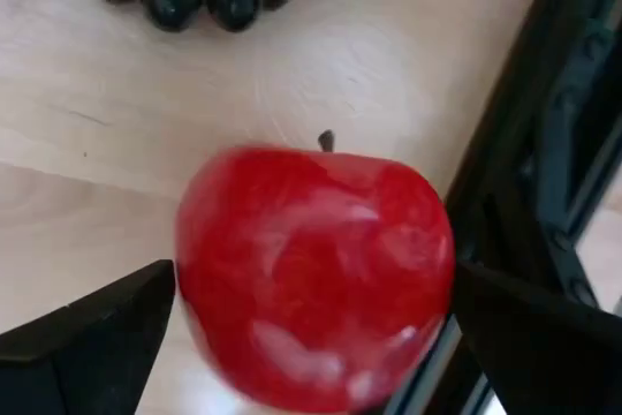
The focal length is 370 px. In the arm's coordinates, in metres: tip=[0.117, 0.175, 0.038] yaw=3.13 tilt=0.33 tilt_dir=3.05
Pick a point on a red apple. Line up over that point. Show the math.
Red apple: pixel (319, 277)
Spot straight below the gripper: (309, 273)
Offset right in the picture ≈ -0.007 m, after correcting for the viewing angle (in raw pixels, the point is right of the landing spot)
Offset up in the picture ≈ 0.013 m
Picture right, in the arm's axes = (cos(yaw), sin(yaw)) = (cos(3.13), sin(3.13)) = (-1.000, 0.012)
Picture up, in the arm's axes = (-sin(yaw), cos(yaw)) = (-0.012, -1.000)
Move = offset right × picture right + offset up × picture up = -0.007 × (-1.000, 0.012) + 0.013 × (-0.012, -1.000) = (0.007, -0.013) m
Target = tip + move = (0.117, 0.175) + (0.007, -0.013) = (0.124, 0.162) m
Length of the move = √(0.007² + (-0.013)²) = 0.015 m
Lined up before moving (within 0.02 m)? 0.015 < 0.02, so yes
